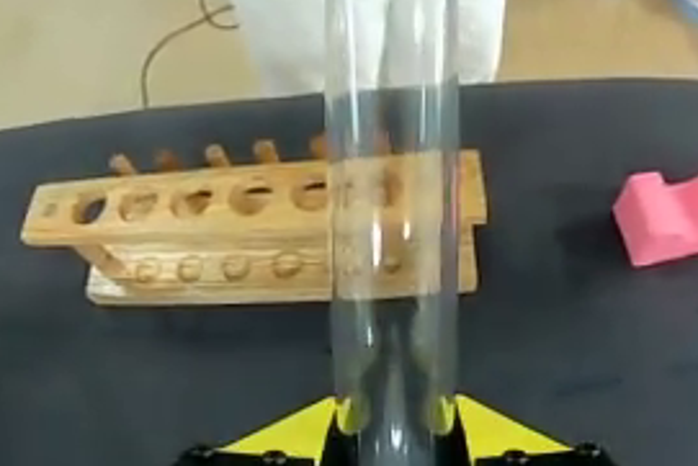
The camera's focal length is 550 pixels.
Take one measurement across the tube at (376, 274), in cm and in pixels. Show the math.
Physical size ≈ 2.3 cm
Edges: (333, 274), (457, 274)
Size in the image = 457 − 333 = 124 px
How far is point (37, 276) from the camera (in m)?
0.314
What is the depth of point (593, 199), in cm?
32.9
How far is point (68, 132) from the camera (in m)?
0.381
